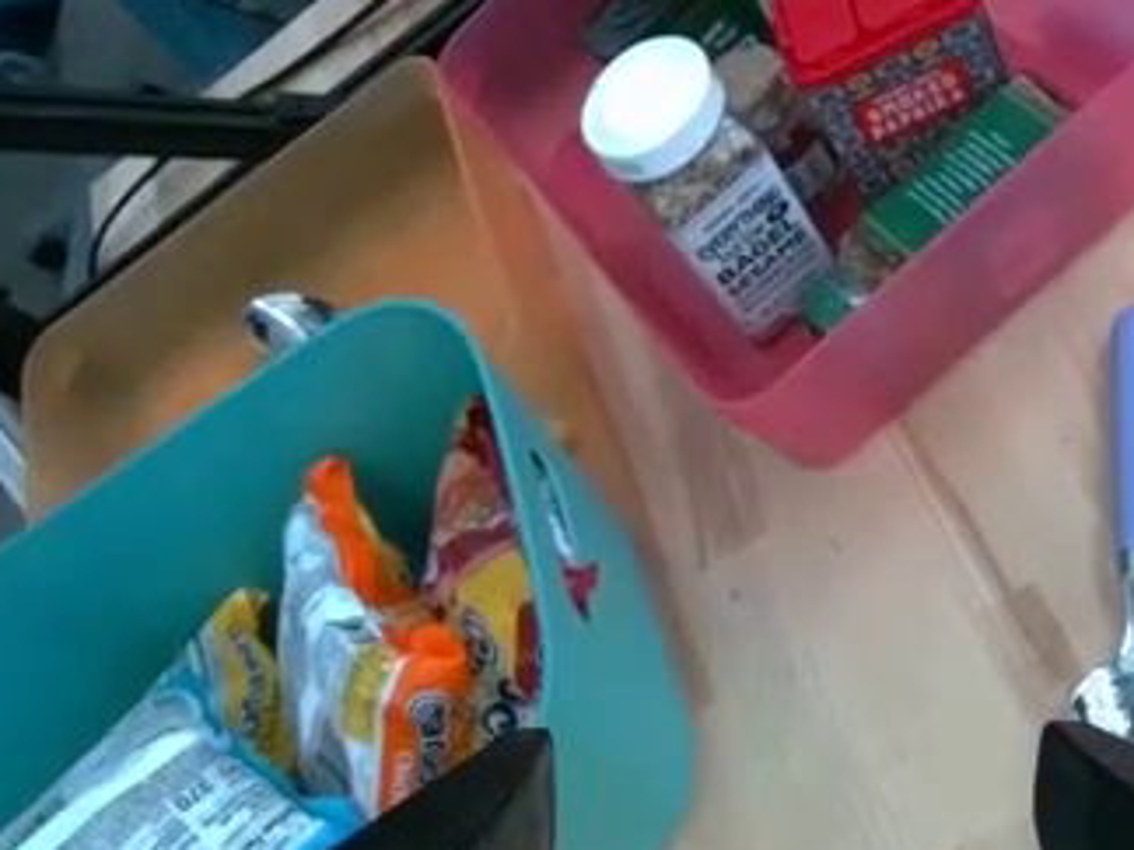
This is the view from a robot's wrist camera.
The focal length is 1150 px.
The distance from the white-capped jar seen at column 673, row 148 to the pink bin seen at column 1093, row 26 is 0.157 m.
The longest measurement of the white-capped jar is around 0.106 m.
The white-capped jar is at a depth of 0.340 m.
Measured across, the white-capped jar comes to 0.041 m.
